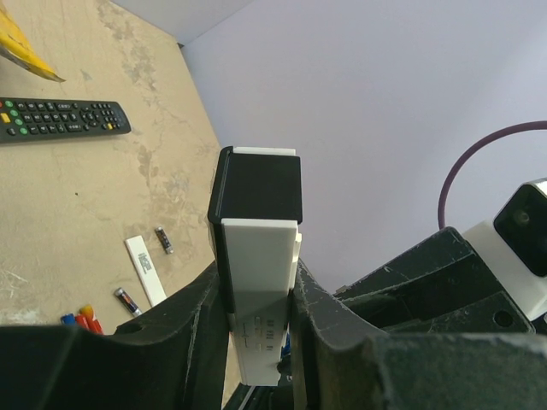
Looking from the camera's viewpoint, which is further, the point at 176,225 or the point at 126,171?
the point at 176,225

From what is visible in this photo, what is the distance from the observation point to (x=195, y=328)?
7.6cm

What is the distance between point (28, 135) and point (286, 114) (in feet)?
1.78

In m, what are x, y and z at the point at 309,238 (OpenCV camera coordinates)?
(0.074, 0.075, 0.807)

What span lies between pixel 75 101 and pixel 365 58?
0.57m

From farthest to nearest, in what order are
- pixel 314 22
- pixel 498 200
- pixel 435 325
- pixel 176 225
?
1. pixel 314 22
2. pixel 498 200
3. pixel 176 225
4. pixel 435 325

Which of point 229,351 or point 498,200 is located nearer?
point 229,351

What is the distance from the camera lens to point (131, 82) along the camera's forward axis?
0.57 meters

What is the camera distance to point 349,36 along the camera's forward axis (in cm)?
72.6

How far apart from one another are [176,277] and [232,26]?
2.056 ft

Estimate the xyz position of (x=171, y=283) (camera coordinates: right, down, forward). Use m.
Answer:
(-0.155, 0.109, 0.478)

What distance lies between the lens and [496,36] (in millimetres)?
643

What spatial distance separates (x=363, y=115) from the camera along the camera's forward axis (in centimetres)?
73.6

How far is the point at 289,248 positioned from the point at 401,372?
0.187 ft

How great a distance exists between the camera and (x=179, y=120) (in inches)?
26.25

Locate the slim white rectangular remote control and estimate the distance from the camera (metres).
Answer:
[256,256], 0.089 metres

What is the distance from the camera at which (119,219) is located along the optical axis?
43.4 centimetres

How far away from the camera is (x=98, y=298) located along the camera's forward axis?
14.43 inches
